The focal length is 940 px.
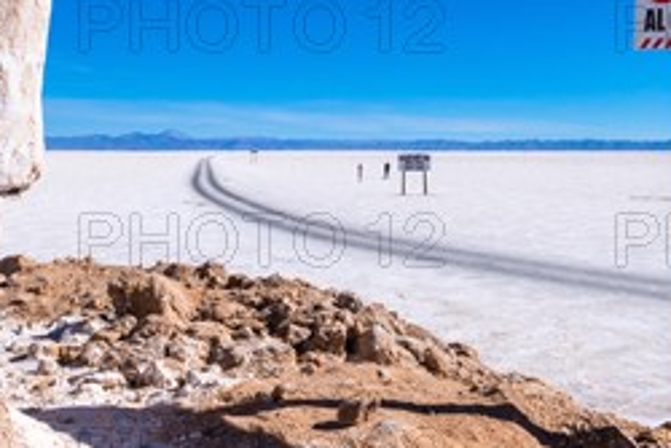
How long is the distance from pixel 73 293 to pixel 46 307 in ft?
1.99

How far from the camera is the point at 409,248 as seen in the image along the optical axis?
19.2 metres

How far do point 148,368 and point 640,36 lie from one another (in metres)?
4.06

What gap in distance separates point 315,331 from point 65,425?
2678mm

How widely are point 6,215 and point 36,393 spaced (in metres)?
19.5

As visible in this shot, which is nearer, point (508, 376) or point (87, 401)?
point (87, 401)

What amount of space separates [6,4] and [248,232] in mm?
17971

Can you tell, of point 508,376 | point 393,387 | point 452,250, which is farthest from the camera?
point 452,250

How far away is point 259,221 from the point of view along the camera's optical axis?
24.6 metres

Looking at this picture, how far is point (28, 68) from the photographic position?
432 cm

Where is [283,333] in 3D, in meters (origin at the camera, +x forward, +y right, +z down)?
(8.11, -0.44, 0.90)

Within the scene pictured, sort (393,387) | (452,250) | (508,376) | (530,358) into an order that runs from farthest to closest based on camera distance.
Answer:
(452,250) > (530,358) > (508,376) > (393,387)

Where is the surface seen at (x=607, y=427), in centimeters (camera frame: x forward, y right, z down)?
(652, 182, 134)

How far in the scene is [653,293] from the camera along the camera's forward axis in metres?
14.5

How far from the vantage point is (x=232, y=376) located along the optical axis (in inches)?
273

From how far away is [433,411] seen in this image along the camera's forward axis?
6185 mm

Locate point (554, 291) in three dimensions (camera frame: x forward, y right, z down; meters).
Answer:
(14.64, 3.35, 0.99)

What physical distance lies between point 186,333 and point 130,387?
137 cm

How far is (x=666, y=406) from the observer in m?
9.07

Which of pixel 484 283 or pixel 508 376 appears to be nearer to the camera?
pixel 508 376

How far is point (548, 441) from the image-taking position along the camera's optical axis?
6343 millimetres

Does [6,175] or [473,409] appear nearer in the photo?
[6,175]

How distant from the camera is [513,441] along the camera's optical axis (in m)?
5.94
